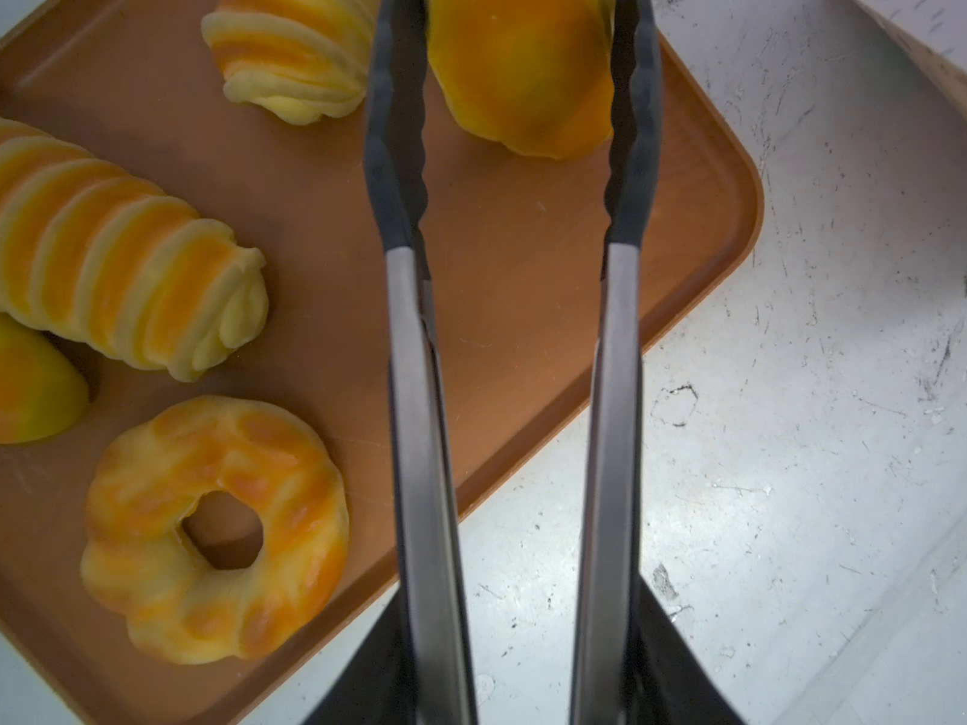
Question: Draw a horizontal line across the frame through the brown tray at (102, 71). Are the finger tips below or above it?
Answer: The finger tips appear below the brown tray at (102, 71) in the frame.

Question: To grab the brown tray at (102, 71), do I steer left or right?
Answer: Left, judging by the image.

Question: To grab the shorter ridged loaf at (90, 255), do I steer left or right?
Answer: Left, judging by the image.

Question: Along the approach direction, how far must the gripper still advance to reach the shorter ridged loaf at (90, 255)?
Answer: 8.5 cm from the fingertips.

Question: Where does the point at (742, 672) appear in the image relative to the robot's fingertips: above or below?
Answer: In the image, the point at (742, 672) is below the robot's fingertips.

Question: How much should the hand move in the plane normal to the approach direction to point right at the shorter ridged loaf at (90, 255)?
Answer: Go 15.3 cm to the left and 5.3 cm up.

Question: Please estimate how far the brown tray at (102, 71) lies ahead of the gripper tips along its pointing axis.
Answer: That'd be 15.6 cm.

